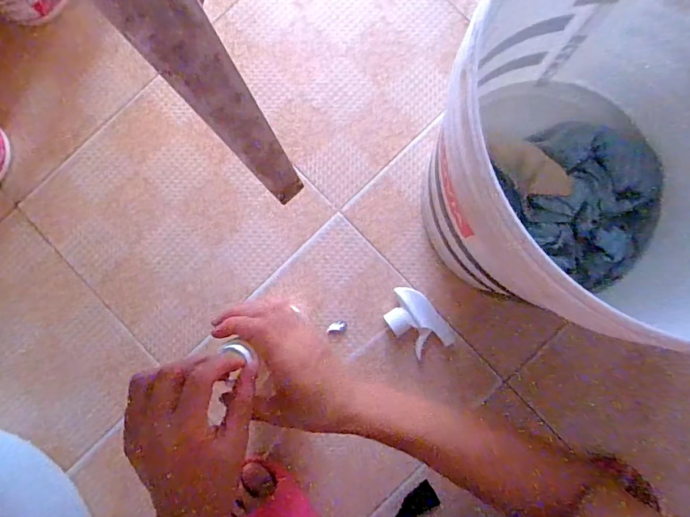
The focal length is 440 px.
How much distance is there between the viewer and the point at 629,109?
49.4 cm

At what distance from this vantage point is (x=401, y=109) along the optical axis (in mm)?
574

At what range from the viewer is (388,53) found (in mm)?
580

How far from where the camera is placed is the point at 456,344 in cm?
54.6

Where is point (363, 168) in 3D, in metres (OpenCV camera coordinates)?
(0.024, -0.117, 0.572)

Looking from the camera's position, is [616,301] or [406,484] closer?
[406,484]

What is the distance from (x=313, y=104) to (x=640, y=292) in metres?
0.493

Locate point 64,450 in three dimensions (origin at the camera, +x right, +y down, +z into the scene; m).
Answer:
(-0.350, 0.240, 0.547)

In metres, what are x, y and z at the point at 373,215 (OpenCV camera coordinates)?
(0.037, -0.055, 0.566)

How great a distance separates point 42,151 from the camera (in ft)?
1.899

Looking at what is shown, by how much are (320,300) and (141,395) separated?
29.3cm

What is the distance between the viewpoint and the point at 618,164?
1.675 ft

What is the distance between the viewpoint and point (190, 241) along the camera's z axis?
22.49 inches

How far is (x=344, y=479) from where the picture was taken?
1.784ft

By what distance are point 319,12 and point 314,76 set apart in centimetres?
8.8

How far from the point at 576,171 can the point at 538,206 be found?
58 mm

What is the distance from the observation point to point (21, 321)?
1.860 feet

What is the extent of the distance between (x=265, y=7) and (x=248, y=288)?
14.91 inches

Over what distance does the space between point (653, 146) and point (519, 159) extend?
142mm
